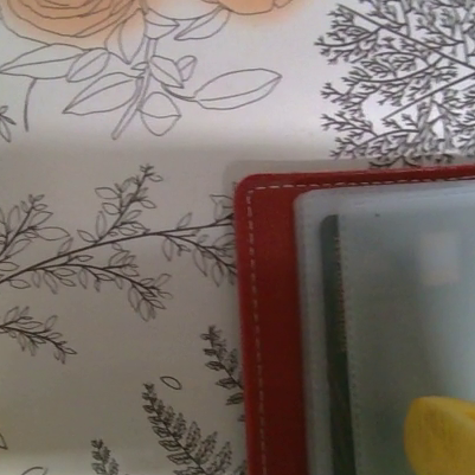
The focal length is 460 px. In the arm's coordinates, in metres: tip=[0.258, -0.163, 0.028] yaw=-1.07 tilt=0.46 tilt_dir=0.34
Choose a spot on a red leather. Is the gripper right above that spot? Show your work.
Red leather: at (264, 198)
Where the gripper would land: (205, 392)
Gap right in the image ≈ 0.012 m
Gap up in the image ≈ 0.046 m
Image right, in the arm's axes = (cos(yaw), sin(yaw)) = (cos(-1.07), sin(-1.07)) = (0.480, -0.877)
Image up, in the arm's axes = (-sin(yaw), cos(yaw)) = (0.877, 0.480)
Move = gap right × image right + gap up × image up = 0.012 × (0.480, -0.877) + 0.046 × (0.877, 0.480) = (0.046, 0.012) m
New position = tip + move = (0.258, -0.163) + (0.046, 0.012) = (0.304, -0.151) m
Length of the move = √(0.046² + 0.012²) = 0.048 m
Lined up (within 0.02 m)? 0.048 ≥ 0.02, so no
